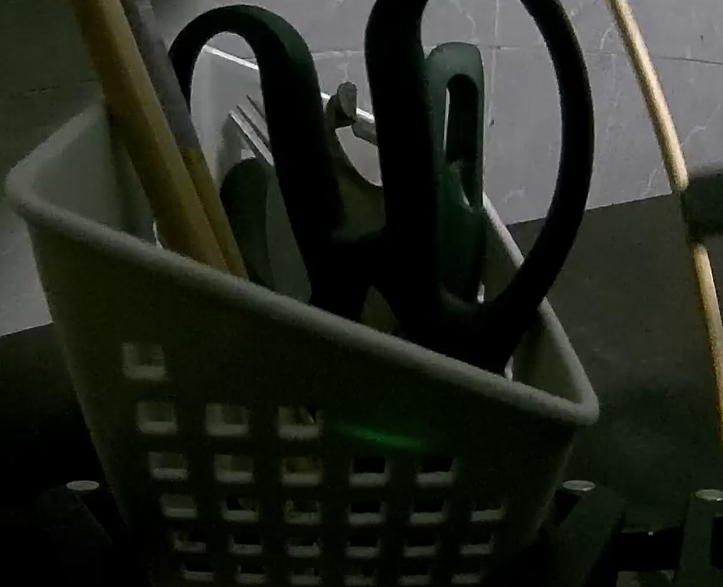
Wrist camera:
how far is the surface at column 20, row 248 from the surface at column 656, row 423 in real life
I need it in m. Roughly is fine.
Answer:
~0.37 m
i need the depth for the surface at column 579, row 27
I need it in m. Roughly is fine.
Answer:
~0.44 m
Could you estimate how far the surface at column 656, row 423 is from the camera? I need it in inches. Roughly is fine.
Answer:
~11 in
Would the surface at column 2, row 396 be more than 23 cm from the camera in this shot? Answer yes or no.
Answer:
Yes
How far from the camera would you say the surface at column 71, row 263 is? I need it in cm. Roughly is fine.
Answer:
~7 cm
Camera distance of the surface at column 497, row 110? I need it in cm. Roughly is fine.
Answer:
~44 cm
